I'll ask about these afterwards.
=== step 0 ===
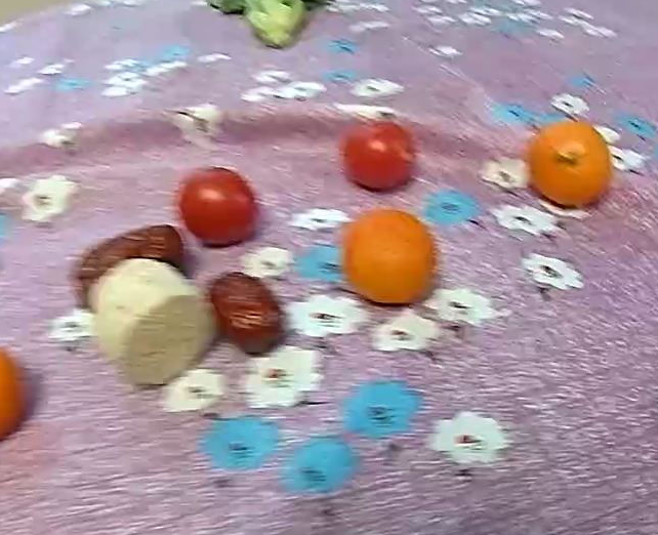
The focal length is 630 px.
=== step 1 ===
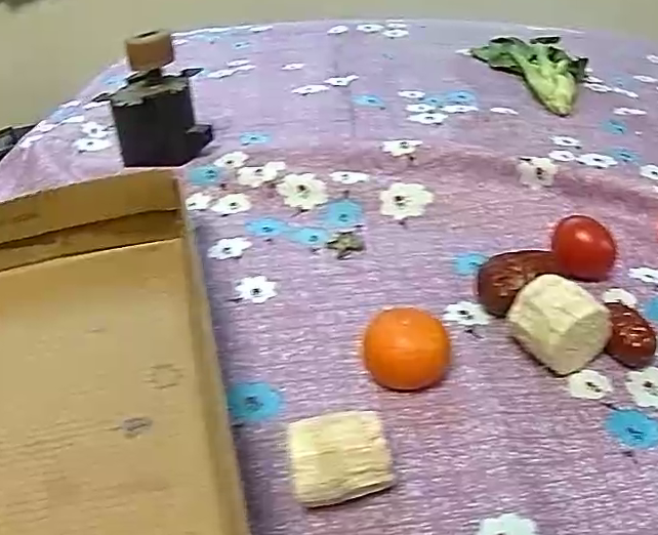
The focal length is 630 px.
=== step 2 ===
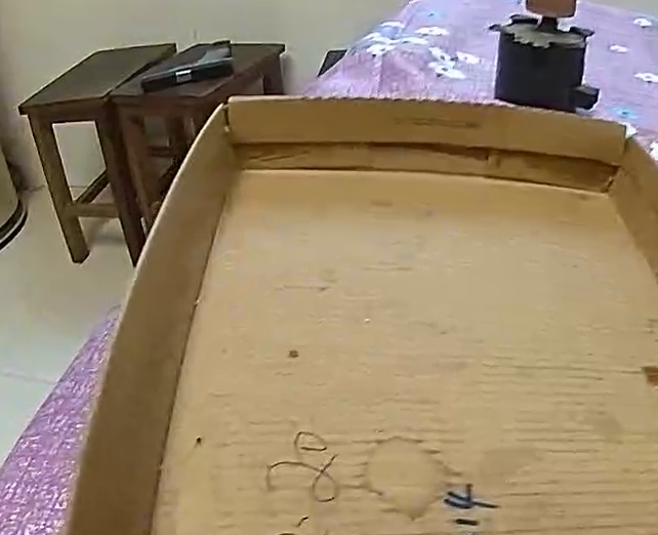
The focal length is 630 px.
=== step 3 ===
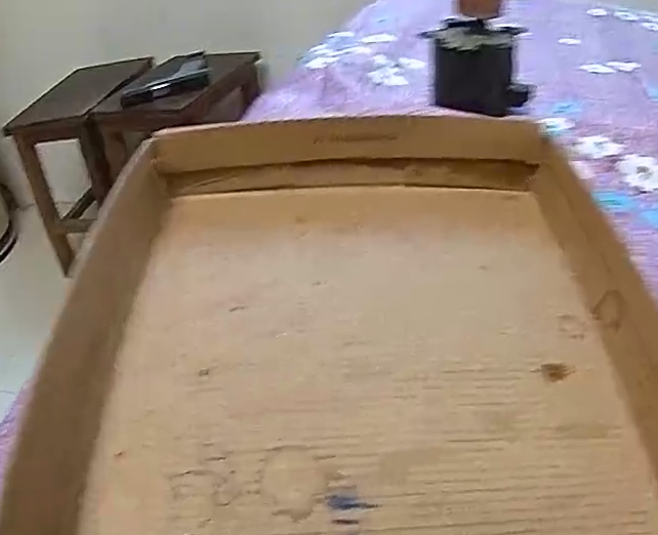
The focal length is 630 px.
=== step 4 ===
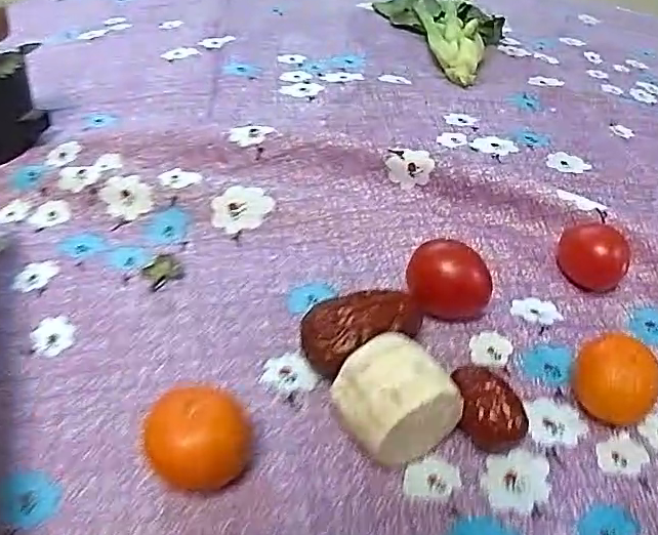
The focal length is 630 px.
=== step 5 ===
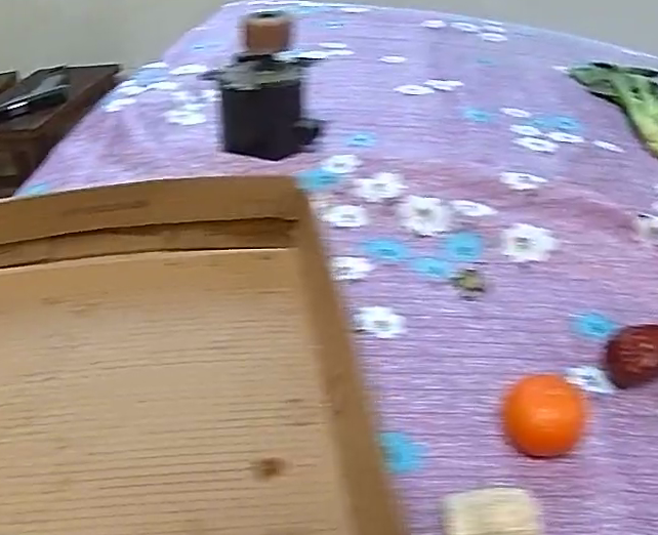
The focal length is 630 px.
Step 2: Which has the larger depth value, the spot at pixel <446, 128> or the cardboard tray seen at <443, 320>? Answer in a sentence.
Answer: The spot at pixel <446, 128>, it's more distant.
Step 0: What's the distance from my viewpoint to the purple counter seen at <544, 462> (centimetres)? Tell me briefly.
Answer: Maybe 16.1 cm.
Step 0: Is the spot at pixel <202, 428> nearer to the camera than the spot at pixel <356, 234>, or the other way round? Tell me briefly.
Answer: The spot at pixel <202, 428>, I think.
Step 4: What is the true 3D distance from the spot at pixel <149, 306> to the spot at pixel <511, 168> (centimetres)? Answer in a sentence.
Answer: The distance is about 20.4 cm.
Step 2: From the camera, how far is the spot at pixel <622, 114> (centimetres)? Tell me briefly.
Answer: Roughly 41.0 cm.
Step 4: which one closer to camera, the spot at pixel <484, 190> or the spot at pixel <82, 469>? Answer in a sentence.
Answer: That would be the spot at pixel <82, 469>.
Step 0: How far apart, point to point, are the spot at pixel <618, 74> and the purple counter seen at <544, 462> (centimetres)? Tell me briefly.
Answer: Around 32.2 cm, point to point.
